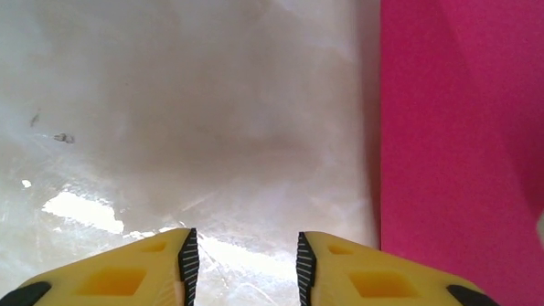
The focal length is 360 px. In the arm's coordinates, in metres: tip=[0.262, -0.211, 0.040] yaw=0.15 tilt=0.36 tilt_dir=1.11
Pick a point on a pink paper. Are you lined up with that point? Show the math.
Pink paper: pixel (464, 28)
Spot straight below the gripper: (230, 203)
Offset right in the picture ≈ 0.074 m
Offset up in the picture ≈ 0.059 m
Picture right, in the arm's axes = (cos(yaw), sin(yaw)) = (cos(0.15), sin(0.15)) = (0.989, 0.149)
Picture up, in the arm's axes = (-sin(yaw), cos(yaw)) = (-0.149, 0.989)
Move = offset right * picture right + offset up * picture up = 0.074 * (0.989, 0.149) + 0.059 * (-0.149, 0.989) = (0.064, 0.069) m
Goal = tip + move = (0.262, -0.211) + (0.064, 0.069) = (0.326, -0.142) m
Length of the move = sqrt(0.064^2 + 0.069^2) = 0.094 m
Lined up (within 0.02 m)? 0.094 >= 0.02, so no
